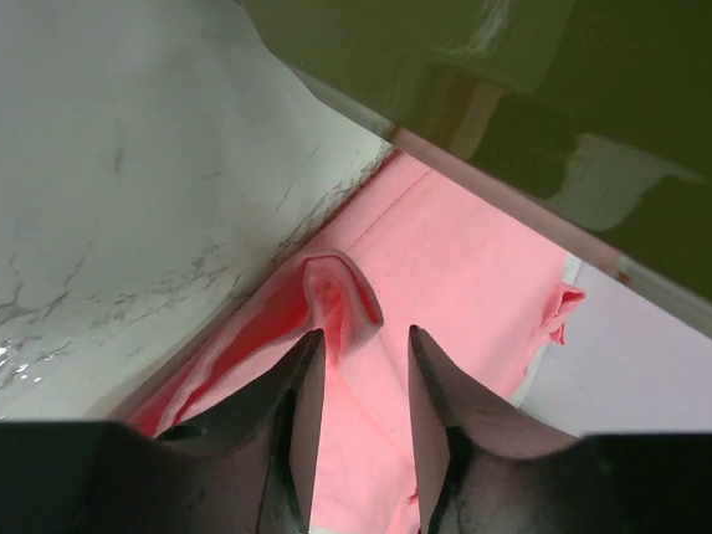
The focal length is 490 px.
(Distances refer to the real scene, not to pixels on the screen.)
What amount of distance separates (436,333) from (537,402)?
73.9 centimetres

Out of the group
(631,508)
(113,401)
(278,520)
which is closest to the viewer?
(631,508)

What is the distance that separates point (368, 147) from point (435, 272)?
10.8 cm

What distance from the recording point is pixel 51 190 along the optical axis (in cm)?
9.2

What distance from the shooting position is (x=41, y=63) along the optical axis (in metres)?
0.08

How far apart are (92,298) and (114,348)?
1.8 centimetres

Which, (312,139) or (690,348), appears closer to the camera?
(312,139)

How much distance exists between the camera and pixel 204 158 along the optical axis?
0.370ft

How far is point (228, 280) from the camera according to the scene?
0.458 feet

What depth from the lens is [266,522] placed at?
6.1 centimetres

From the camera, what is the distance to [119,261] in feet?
0.36

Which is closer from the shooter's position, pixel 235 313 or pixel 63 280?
pixel 63 280

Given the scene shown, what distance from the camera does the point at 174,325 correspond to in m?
0.13

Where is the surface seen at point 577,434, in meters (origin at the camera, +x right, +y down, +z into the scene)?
(0.416, 0.314, 0.893)

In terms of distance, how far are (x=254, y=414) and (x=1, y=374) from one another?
0.06 m

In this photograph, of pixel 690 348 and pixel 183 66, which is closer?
pixel 183 66

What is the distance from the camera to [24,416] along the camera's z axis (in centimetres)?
11.2

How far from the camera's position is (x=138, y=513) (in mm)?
35

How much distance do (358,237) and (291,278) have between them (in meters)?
0.04

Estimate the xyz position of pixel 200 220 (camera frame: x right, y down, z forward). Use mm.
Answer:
(-38, -11, 121)

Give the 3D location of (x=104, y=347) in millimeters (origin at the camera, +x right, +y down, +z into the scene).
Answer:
(-61, 20, 119)

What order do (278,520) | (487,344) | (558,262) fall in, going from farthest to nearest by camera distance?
1. (558,262)
2. (487,344)
3. (278,520)
